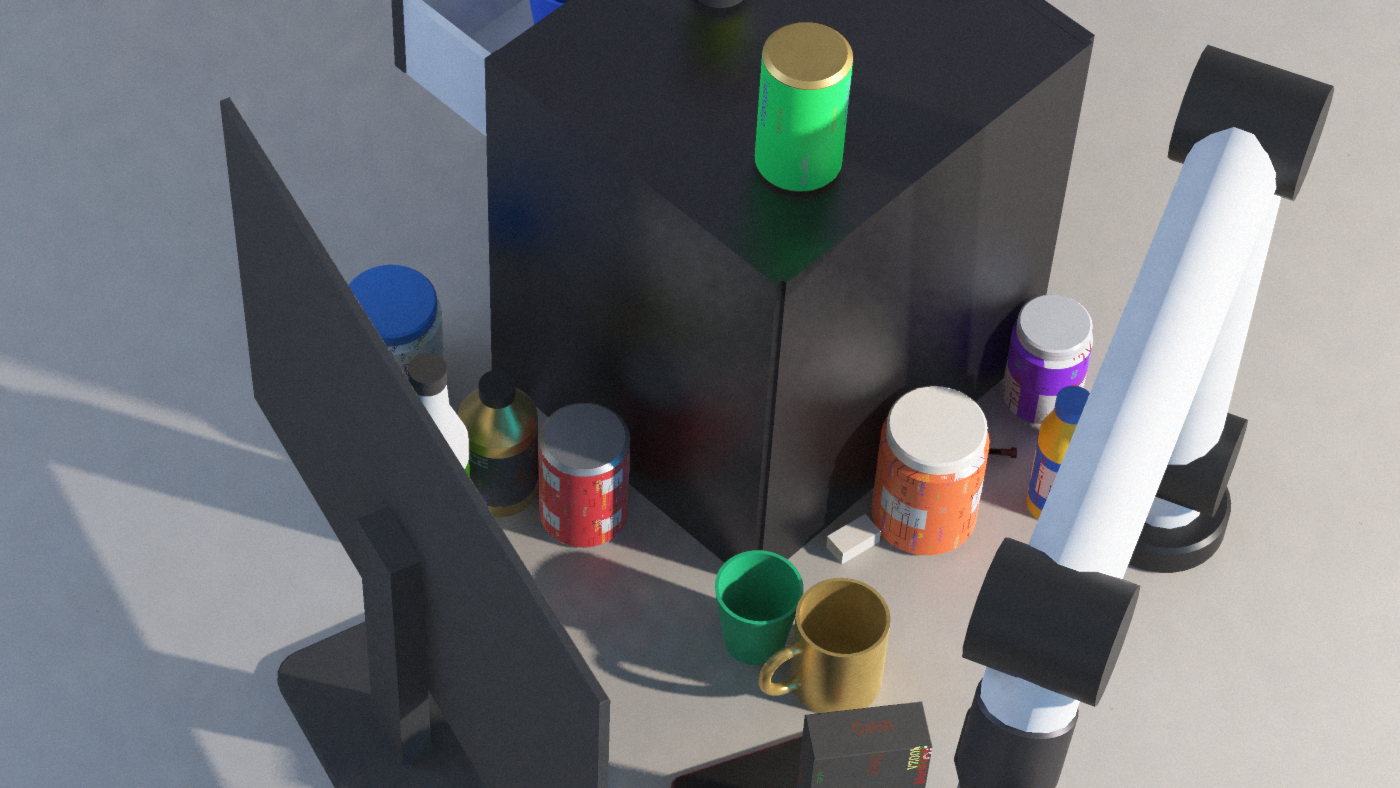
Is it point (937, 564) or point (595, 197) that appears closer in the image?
point (595, 197)

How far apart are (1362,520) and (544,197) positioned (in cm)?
75.5

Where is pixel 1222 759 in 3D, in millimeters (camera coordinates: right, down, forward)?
(418, 293, 2720)

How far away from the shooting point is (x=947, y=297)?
273.9 cm

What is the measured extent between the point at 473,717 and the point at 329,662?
0.253 m

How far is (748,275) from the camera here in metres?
2.511

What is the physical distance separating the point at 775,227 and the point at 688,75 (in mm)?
163

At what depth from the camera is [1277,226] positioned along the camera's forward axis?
10.034 feet

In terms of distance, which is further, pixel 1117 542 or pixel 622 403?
pixel 622 403

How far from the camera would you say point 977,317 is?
281.3cm

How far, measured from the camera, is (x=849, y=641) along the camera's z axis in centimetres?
277.0

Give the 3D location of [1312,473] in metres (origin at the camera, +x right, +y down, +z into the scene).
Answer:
(0.522, 0.068, 2.894)

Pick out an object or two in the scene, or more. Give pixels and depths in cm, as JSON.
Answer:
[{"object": "can", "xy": [584, 474], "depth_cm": 273.5}, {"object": "jar", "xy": [930, 470], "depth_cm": 273.2}]

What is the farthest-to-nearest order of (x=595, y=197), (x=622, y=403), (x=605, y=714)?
(x=622, y=403), (x=595, y=197), (x=605, y=714)

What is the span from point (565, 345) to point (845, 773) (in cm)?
48.4

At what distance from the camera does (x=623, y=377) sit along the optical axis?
9.040 feet

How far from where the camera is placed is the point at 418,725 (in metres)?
2.644

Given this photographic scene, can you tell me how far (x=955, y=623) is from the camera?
2.789m
